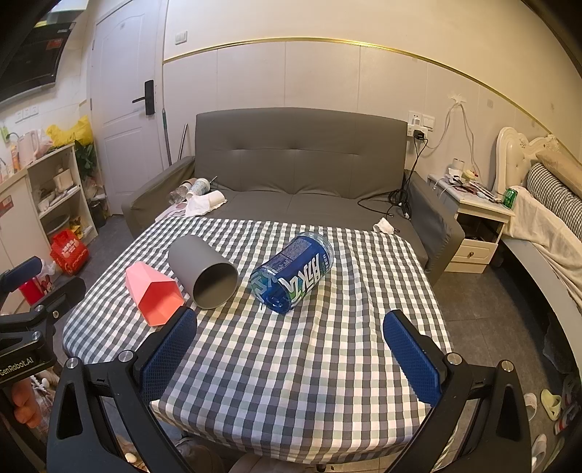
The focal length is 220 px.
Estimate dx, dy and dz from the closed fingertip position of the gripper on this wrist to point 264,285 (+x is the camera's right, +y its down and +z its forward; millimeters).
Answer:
(-33, 12, 134)

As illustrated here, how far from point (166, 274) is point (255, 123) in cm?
97.1

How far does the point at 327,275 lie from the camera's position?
0.338 metres

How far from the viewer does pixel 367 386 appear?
0.635ft

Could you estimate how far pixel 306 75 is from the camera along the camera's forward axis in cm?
93.0

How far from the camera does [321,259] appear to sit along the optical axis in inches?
11.51

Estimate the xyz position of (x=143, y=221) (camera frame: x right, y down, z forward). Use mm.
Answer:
(-651, -101, 829)

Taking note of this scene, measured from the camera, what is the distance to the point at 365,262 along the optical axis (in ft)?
1.215

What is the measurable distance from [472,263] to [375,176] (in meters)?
0.803

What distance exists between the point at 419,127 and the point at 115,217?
2.432m

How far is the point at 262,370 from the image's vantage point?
0.211 m

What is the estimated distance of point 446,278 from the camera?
3.380 feet

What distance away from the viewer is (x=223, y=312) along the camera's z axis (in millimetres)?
277

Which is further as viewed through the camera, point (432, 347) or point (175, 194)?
point (175, 194)

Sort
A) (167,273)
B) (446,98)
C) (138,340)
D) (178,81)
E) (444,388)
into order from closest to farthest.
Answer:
(444,388) → (138,340) → (167,273) → (446,98) → (178,81)

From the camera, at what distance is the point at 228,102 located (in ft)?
3.456

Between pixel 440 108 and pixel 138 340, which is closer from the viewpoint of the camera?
pixel 138 340

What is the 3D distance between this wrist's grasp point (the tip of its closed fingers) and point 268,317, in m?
0.158

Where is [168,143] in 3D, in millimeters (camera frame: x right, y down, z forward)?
(-731, -604, 1091)

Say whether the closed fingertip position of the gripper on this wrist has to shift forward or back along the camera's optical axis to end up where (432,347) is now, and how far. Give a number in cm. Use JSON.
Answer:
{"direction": "back", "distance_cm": 6.2}

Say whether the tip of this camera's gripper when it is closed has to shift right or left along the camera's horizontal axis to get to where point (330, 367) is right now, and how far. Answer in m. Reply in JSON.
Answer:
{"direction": "right", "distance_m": 0.042}

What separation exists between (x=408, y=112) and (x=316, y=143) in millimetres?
566

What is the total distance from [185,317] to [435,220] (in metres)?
0.898

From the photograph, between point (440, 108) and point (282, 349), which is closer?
point (282, 349)

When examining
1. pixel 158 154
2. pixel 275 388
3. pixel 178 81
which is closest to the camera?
pixel 275 388

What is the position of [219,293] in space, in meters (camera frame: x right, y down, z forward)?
(-0.099, 0.068, 0.296)

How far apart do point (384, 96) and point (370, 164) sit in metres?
0.410
